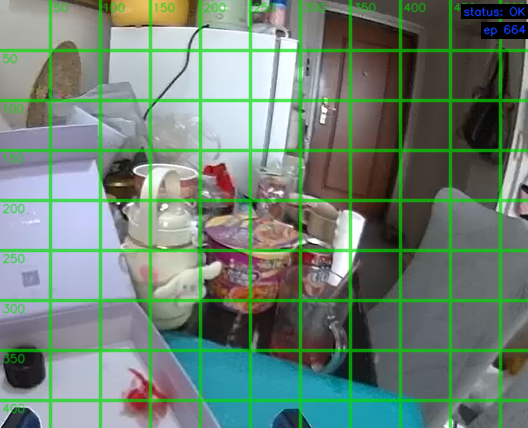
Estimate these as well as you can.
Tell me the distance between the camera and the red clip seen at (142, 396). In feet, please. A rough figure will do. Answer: 1
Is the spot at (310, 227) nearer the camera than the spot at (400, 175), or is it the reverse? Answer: spot at (310, 227)
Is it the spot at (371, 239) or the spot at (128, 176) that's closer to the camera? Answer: spot at (128, 176)
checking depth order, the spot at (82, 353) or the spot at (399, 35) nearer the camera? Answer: spot at (82, 353)
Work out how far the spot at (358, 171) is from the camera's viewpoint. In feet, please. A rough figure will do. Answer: 13
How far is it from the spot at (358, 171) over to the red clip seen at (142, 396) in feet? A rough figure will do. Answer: 13
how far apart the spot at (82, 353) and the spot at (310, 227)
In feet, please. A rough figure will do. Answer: 2
